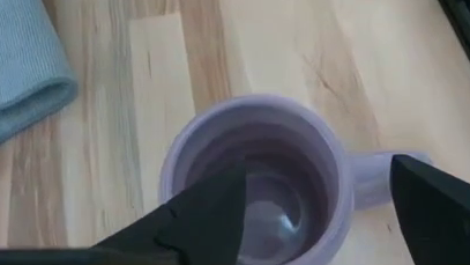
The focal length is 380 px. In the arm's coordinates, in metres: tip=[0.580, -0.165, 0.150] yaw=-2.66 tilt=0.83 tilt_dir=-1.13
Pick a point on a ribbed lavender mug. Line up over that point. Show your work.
Ribbed lavender mug: pixel (290, 144)
Going straight down, the gripper lands at: (288, 239)
Gap right in the picture ≈ -0.004 m
Gap up in the picture ≈ 0.036 m
Picture right, in the arm's axes = (cos(yaw), sin(yaw)) = (cos(-2.66), sin(-2.66)) = (-0.886, -0.463)
Picture up, in the arm's axes = (-sin(yaw), cos(yaw)) = (0.463, -0.886)
Move = gap right * picture right + gap up * picture up = -0.004 * (-0.886, -0.463) + 0.036 * (0.463, -0.886) = (0.020, -0.030) m
Target = tip + move = (0.580, -0.165) + (0.020, -0.030) = (0.600, -0.195) m
Distance to move = sqrt(0.020^2 + (-0.030)^2) = 0.036 m
Lined up before moving (within 0.02 m)? 0.036 >= 0.02, so no
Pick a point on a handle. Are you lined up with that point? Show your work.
Handle: pixel (370, 163)
Going straight down, the gripper lands at: (288, 239)
Gap right in the picture ≈ 0.056 m
Gap up in the picture ≈ 0.049 m
Picture right, in the arm's axes = (cos(yaw), sin(yaw)) = (cos(-2.66), sin(-2.66)) = (-0.886, -0.463)
Picture up, in the arm's axes = (-sin(yaw), cos(yaw)) = (0.463, -0.886)
Move = gap right * picture right + gap up * picture up = 0.056 * (-0.886, -0.463) + 0.049 * (0.463, -0.886) = (-0.027, -0.069) m
Target = tip + move = (0.580, -0.165) + (-0.027, -0.069) = (0.553, -0.234) m
Distance to move = sqrt((-0.027)^2 + (-0.069)^2) = 0.074 m
Lined up (within 0.02 m)? 0.074 >= 0.02, so no
